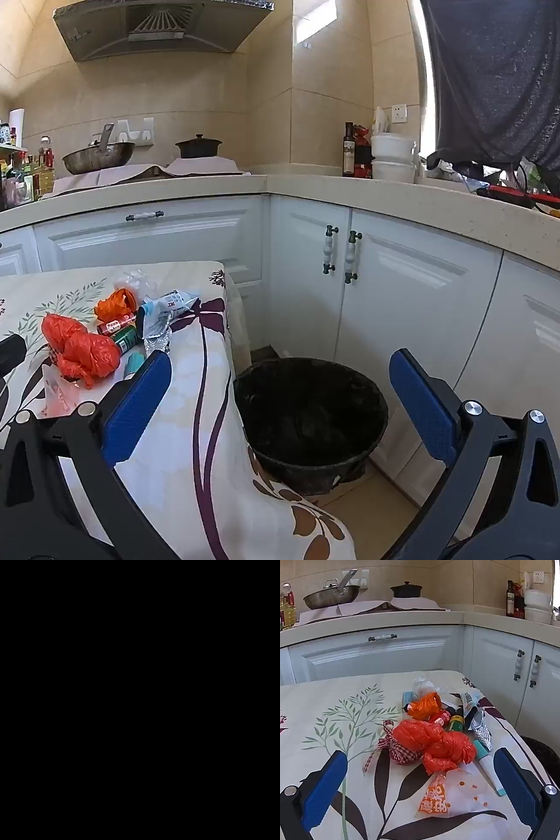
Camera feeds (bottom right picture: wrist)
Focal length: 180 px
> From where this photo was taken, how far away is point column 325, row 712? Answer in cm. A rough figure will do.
Depth: 33 centimetres.
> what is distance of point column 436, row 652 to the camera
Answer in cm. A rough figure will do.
Somewhere near 83 centimetres.
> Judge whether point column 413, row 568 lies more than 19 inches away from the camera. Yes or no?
yes
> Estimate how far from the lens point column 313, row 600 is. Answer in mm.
Approximately 681 millimetres.
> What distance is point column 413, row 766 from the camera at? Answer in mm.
218 millimetres, roughly.
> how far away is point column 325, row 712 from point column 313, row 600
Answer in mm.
About 705 millimetres, straight-line.
